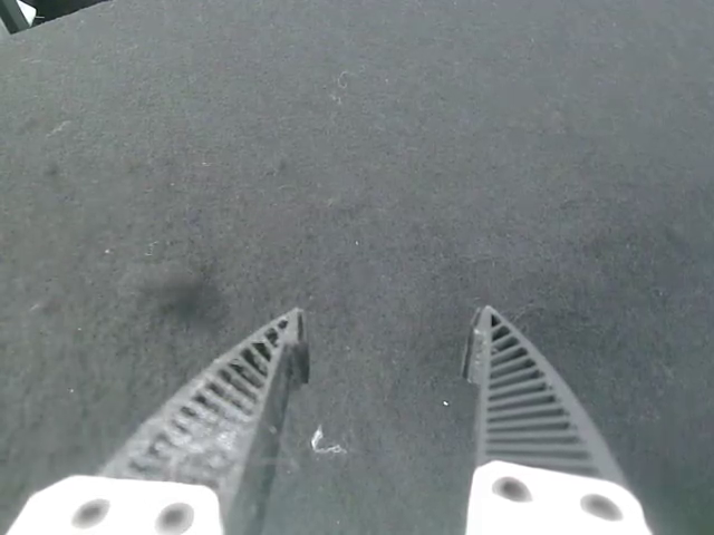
the point at (x=314, y=108) camera depth	27.6 centimeters
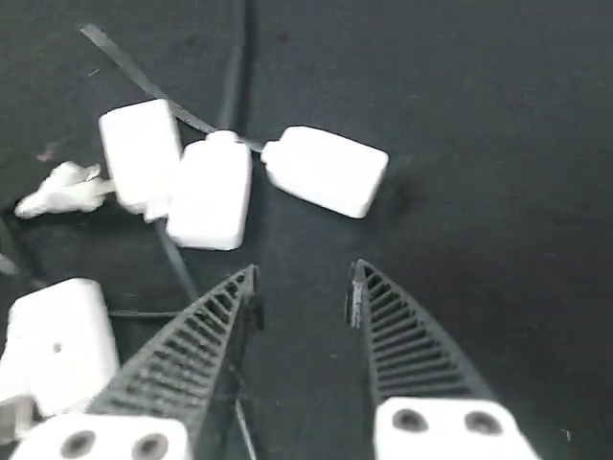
the point at (x=320, y=402) camera depth	18.3 centimeters
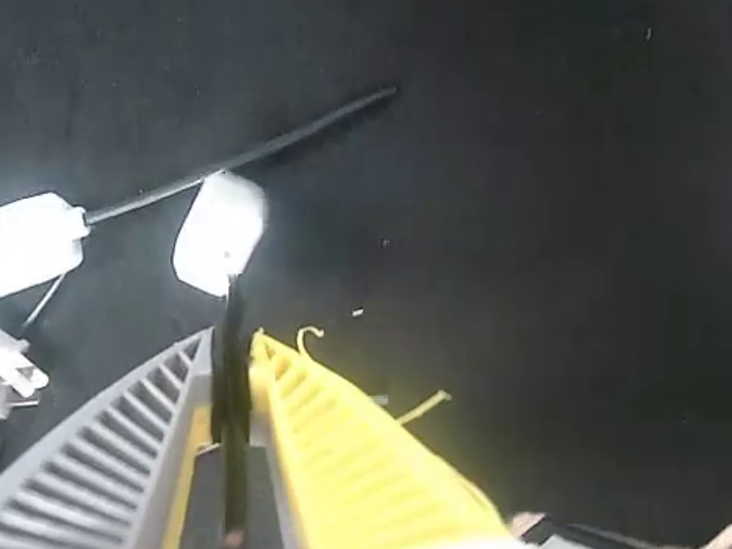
the point at (x=423, y=369) camera depth	28.5 centimeters
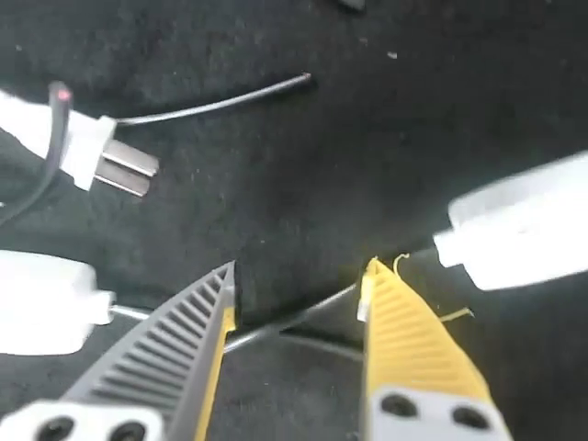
the point at (x=543, y=72) camera depth	12.5 centimeters
